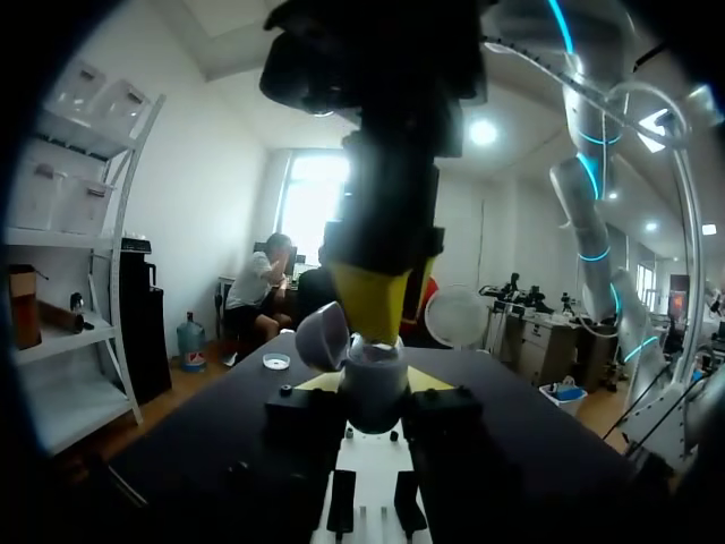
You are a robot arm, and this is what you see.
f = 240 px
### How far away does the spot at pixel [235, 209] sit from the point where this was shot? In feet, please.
approx. 7.5 feet

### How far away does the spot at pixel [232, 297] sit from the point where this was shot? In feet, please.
approx. 5.9 feet

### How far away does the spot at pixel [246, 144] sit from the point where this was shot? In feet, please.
approx. 7.2 feet

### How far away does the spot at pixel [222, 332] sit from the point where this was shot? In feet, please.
approx. 7.2 feet

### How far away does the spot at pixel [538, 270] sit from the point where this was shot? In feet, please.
approx. 8.4 feet

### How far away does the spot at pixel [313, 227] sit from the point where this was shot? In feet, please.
approx. 9.5 feet

